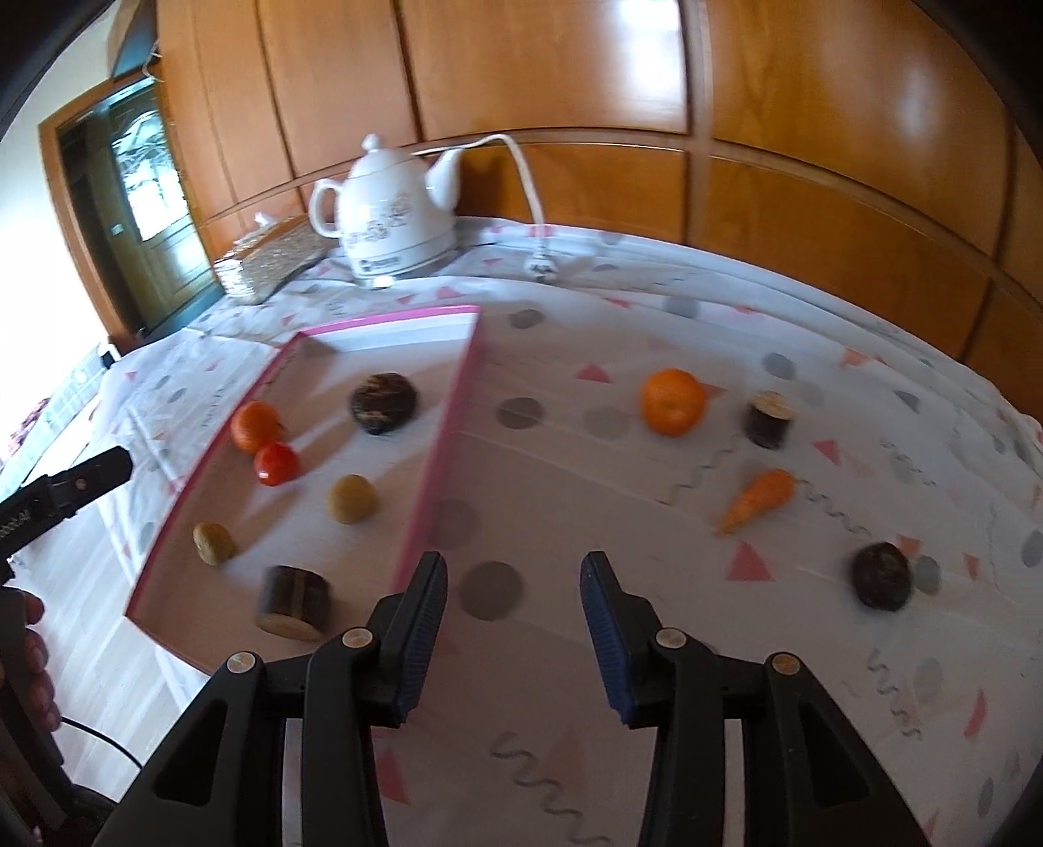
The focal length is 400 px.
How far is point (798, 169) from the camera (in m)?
0.245
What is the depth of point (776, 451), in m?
0.223
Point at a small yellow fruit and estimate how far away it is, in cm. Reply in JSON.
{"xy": [352, 498], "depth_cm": 19.9}
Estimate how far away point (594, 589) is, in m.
0.100
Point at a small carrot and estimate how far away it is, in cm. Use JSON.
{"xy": [773, 489], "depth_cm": 18.6}
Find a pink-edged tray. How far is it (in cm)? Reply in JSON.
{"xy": [193, 607], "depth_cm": 17.8}
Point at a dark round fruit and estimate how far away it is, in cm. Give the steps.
Position in the image: (382, 404)
Opposite edges: (359, 425), (408, 380)
Apparent size = √((408 - 359)² + (425 - 380)²) = 67 px
Physical size ≈ 4.4 cm
Depth = focal length · physical size / apparent size = 400 · 4.4 / 67 = 26.3 cm
